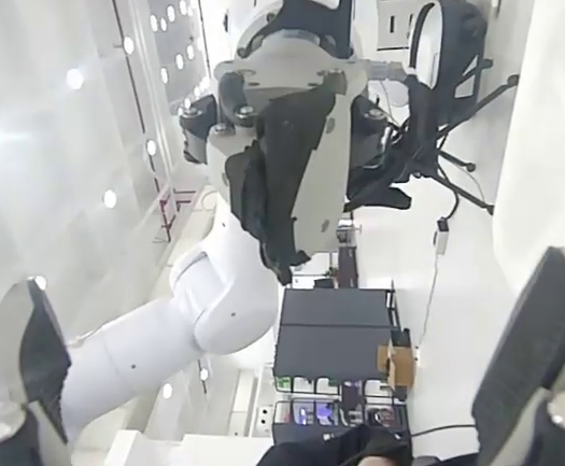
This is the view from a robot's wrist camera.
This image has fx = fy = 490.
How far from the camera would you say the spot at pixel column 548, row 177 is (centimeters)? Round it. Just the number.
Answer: 42
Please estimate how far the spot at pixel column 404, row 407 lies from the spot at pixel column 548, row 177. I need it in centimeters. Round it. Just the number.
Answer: 459
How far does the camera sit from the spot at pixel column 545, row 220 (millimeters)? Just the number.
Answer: 416
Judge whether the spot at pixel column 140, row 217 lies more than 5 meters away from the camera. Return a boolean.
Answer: true
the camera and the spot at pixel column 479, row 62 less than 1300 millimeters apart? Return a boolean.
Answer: false
